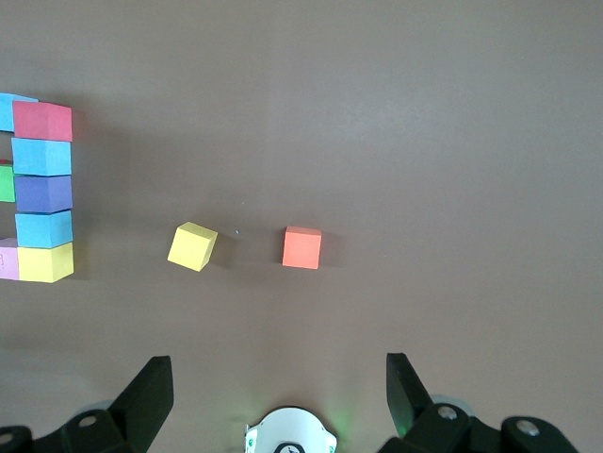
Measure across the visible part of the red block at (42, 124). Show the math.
Physical span ≈ 5.8 cm
Opposite edges: (41, 139), (44, 103)
Apparent span = √((44 − 41)² + (139 − 103)²) = 36 px
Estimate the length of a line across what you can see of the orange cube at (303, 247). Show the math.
Physical span ≈ 6.0 cm
Opposite edges: (285, 245), (319, 249)
Apparent span = √((319 − 285)² + (249 − 245)²) = 34 px
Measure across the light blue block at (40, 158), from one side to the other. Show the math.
Physical span ≈ 5.8 cm
Opposite edges: (40, 174), (42, 139)
Apparent span = √((42 − 40)² + (174 − 139)²) = 35 px
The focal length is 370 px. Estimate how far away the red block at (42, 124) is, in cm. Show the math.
Depth = focal length × physical span / apparent span = 370 × 5.8 / 36 = 59.6 cm
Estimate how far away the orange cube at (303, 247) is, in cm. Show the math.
Depth = focal length × physical span / apparent span = 370 × 6.0 / 34 = 65.3 cm
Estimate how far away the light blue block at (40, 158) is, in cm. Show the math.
Depth = focal length × physical span / apparent span = 370 × 5.8 / 35 = 61.3 cm
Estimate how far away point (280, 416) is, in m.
0.734
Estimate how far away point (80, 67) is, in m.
0.636
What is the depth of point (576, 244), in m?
0.675
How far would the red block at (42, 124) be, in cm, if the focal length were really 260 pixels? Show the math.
Depth = focal length × physical span / apparent span = 260 × 5.8 / 36 = 41.9 cm
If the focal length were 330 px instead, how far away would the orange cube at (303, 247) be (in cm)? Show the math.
Depth = focal length × physical span / apparent span = 330 × 6.0 / 34 = 58.2 cm
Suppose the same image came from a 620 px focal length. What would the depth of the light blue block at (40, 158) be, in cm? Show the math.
Depth = focal length × physical span / apparent span = 620 × 5.8 / 35 = 102.7 cm
